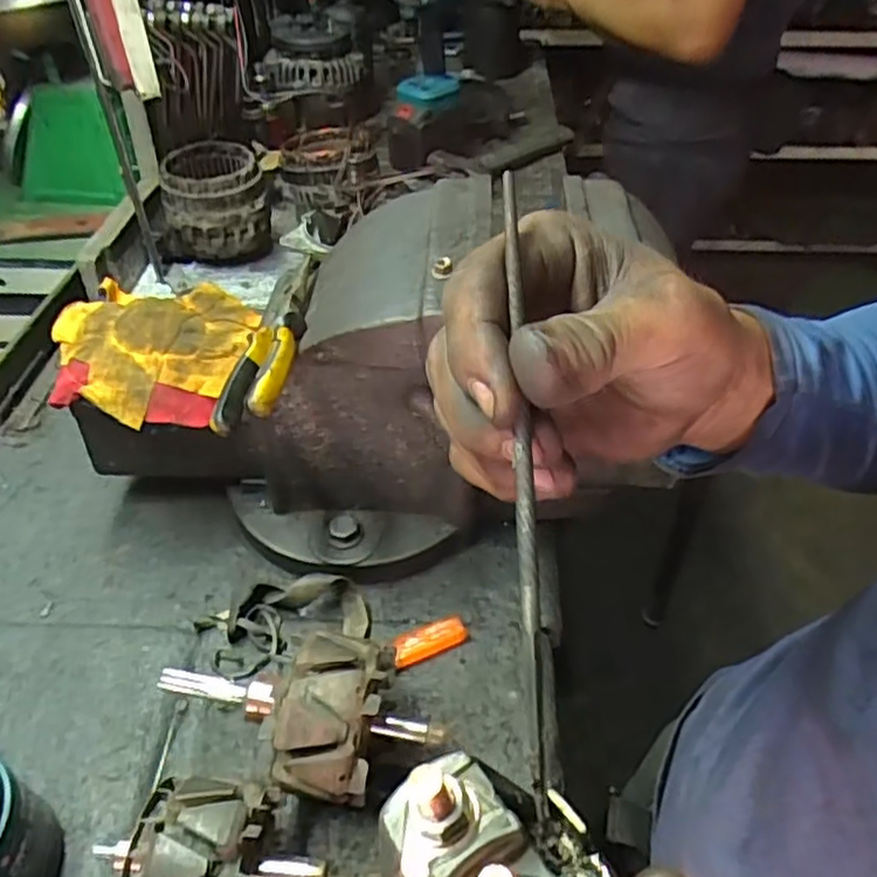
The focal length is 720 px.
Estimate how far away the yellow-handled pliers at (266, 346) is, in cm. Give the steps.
Edge pixels: (315, 257), (225, 435)
True size parallel to the image plane ≈ 14.9 cm
Size in pixels = sqrt((315 - 225)^2 + (435 - 257)^2) = 199 px
Depth = focal length * true size / size in pixels = 720 * 14.9 / 199 = 53.9 cm
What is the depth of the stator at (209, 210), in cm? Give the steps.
Edge pixels: (217, 139), (217, 265)
True size parallel to the image plane ≈ 16.3 cm
Size in pixels = 265 - 139 = 126 px
Depth = focal length * true size / size in pixels = 720 * 16.3 / 126 = 93.1 cm
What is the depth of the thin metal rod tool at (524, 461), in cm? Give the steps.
Edge pixels: (506, 171), (541, 833)
True size parallel to the image plane ≈ 18.0 cm
Size in pixels = sqrt((541 - 506)^2 + (833 - 171)^2) = 663 px
Depth = focal length * true size / size in pixels = 720 * 18.0 / 663 = 19.5 cm
